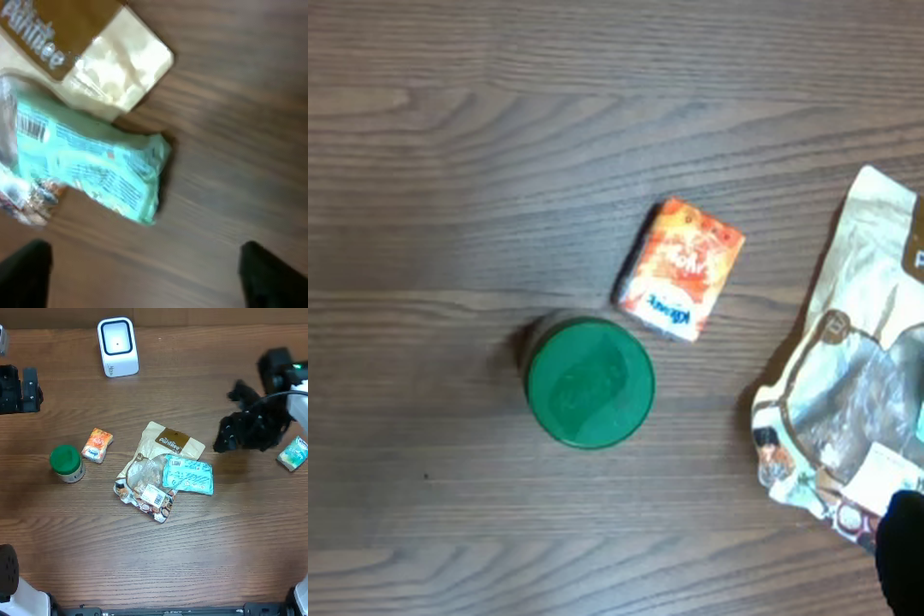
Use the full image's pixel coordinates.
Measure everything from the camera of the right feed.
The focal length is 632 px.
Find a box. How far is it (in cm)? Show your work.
Pixel: (680, 267)
Edges: (650, 324), (704, 211)
Size in pixels = √((704 − 650)² + (324 − 211)²) = 125 px
Actual size ≈ 7.5 cm
Depth = focal length × actual size / size in pixels = 632 × 7.5 / 125 = 37.9 cm
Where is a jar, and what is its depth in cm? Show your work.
Pixel: (590, 381)
Edges: (586, 315), (586, 448)
Size in pixels = 448 − 315 = 133 px
Actual size ≈ 6.8 cm
Depth = focal length × actual size / size in pixels = 632 × 6.8 / 133 = 32.3 cm
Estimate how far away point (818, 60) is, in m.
0.412
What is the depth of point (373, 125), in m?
0.379
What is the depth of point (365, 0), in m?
0.375
